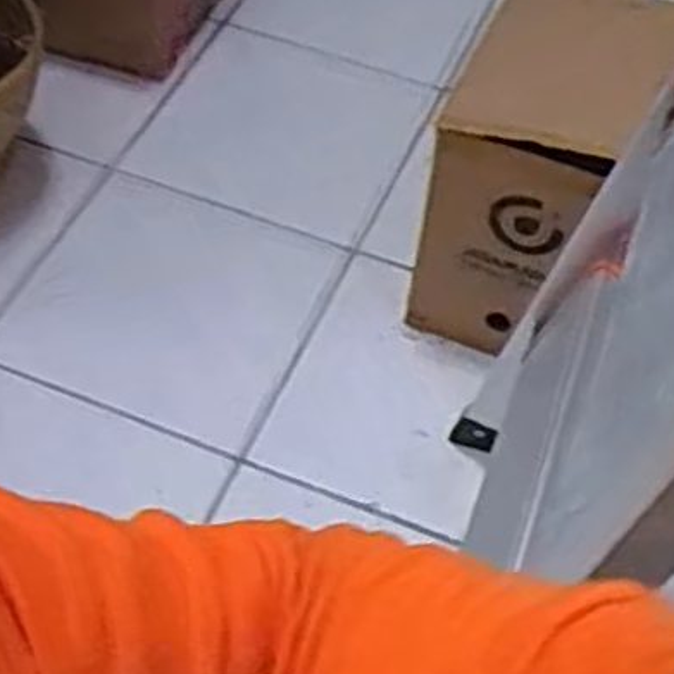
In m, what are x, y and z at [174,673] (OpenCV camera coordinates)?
(-0.043, 0.090, 0.323)

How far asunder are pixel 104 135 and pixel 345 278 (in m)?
0.359

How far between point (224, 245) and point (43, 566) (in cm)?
104.9

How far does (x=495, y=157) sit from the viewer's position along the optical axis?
3.440 ft

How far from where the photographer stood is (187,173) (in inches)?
53.86

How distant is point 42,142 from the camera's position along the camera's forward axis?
1426 mm

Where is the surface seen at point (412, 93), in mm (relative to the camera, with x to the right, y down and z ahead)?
(88, -282, 1417)

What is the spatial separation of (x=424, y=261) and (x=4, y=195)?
1.597 ft

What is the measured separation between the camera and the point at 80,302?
4.248 feet

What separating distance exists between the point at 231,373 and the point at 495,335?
0.922 feet

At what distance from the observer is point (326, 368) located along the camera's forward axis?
1.244 m

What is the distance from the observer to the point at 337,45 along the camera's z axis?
1491 mm

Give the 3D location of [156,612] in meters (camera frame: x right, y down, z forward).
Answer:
(-0.049, 0.075, 0.329)

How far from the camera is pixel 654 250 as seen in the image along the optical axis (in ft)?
2.208

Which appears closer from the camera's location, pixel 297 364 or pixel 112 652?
pixel 112 652

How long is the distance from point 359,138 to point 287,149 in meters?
0.084

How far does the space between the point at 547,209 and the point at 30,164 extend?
614mm

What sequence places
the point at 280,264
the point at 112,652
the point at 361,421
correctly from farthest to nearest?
1. the point at 280,264
2. the point at 361,421
3. the point at 112,652

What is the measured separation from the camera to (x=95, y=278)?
130.7cm

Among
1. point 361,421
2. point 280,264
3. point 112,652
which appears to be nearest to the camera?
point 112,652

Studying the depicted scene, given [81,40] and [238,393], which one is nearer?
[238,393]

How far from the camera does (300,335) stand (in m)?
1.285

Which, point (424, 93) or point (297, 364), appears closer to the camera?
point (297, 364)
